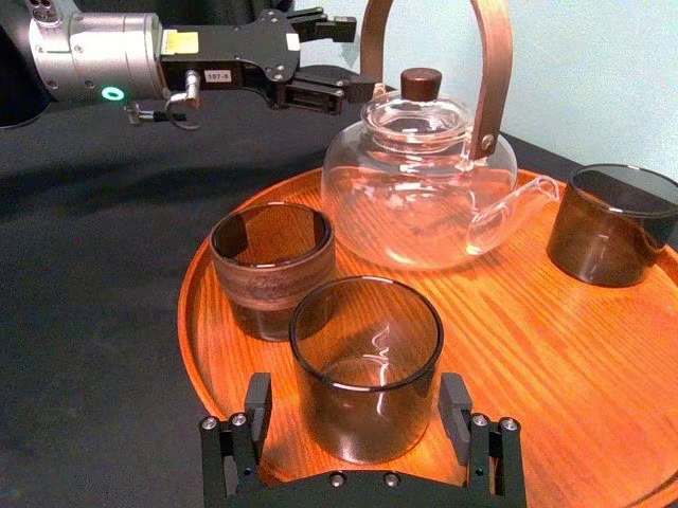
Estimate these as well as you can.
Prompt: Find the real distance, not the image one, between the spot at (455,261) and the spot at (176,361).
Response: About 18.8 cm

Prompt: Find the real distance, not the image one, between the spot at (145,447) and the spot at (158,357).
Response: About 5.8 cm

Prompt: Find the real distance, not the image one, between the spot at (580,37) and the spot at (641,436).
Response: About 38.7 cm

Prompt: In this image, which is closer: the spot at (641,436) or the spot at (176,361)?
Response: The spot at (641,436)

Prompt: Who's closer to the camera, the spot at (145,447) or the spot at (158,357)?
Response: The spot at (145,447)

